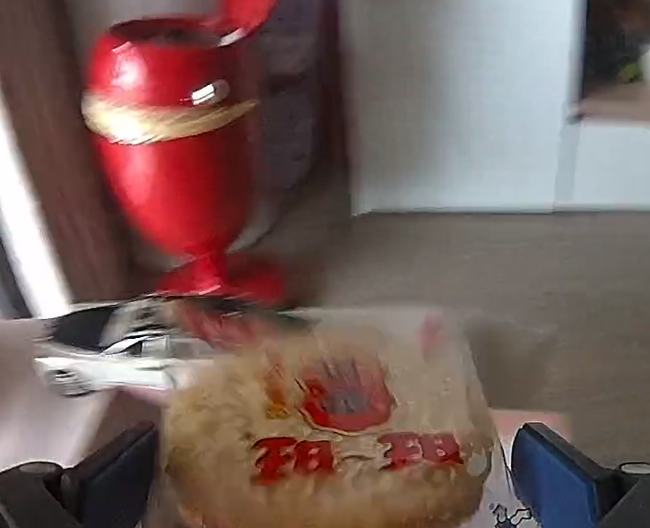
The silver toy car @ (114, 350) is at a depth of 34.9cm.
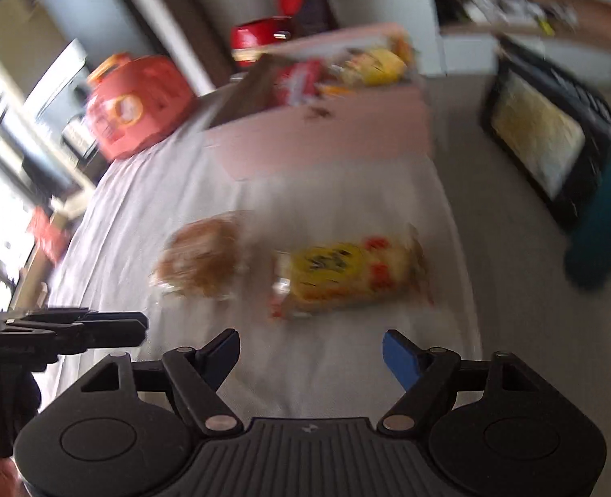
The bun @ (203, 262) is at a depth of 20.6cm.
